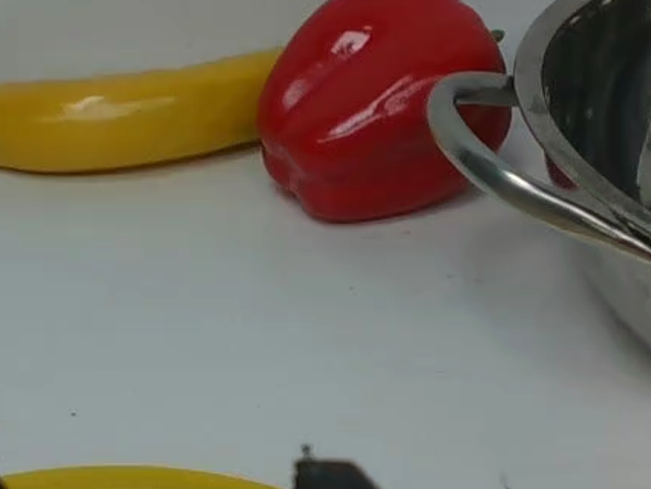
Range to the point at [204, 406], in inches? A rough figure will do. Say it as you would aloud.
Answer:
Fifteen inches.
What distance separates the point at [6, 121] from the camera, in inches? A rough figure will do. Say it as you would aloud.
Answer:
Nineteen inches.
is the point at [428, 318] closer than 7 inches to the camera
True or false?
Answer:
False.
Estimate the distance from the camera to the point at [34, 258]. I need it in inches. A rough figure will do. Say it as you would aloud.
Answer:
Eighteen inches.
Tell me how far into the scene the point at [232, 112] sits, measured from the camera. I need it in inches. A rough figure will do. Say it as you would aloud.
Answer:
Twenty inches.
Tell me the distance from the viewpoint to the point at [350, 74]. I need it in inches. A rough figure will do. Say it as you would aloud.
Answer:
Eighteen inches.
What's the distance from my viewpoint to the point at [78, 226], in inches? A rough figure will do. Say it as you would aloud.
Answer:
Nineteen inches.
